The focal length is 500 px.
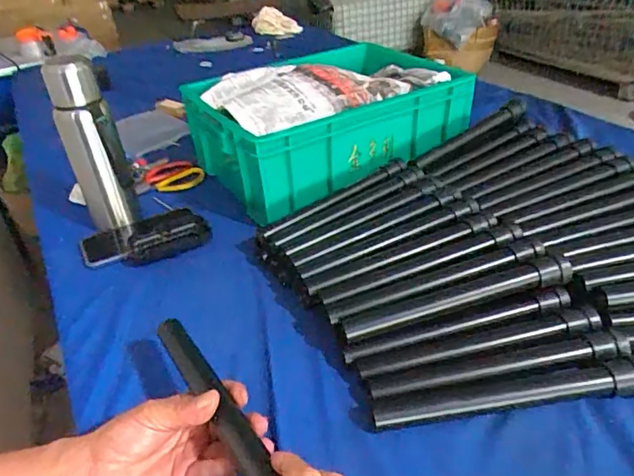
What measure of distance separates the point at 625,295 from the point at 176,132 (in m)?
0.82

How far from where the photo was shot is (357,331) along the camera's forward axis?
1.604 ft

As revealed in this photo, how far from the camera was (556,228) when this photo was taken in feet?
1.97

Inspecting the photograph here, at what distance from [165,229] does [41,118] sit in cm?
92.7

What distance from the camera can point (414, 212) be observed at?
0.63 meters

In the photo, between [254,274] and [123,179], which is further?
[123,179]

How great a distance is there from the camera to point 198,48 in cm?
148.1

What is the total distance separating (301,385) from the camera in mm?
499

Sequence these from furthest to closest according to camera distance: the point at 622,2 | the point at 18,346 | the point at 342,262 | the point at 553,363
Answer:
the point at 622,2 > the point at 18,346 > the point at 342,262 > the point at 553,363

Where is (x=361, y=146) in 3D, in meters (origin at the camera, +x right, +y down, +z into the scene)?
(0.064, -0.133, 0.720)

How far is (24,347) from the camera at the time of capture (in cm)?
136.3

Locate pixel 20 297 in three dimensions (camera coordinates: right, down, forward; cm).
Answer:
(-84.3, 16.9, 141.2)

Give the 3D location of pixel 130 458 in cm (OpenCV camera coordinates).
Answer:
(-14.1, 16.6, 37.5)

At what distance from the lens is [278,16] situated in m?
1.58

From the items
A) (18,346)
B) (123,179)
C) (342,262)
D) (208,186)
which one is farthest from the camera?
(18,346)

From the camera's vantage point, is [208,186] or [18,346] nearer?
[208,186]

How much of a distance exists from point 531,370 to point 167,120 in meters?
0.86

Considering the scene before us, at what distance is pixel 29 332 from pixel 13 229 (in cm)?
30.8

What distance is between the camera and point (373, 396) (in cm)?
45.7

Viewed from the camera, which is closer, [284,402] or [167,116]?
[284,402]

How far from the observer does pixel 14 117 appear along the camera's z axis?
137.8cm

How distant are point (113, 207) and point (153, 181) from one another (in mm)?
122

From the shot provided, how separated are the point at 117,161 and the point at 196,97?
165mm
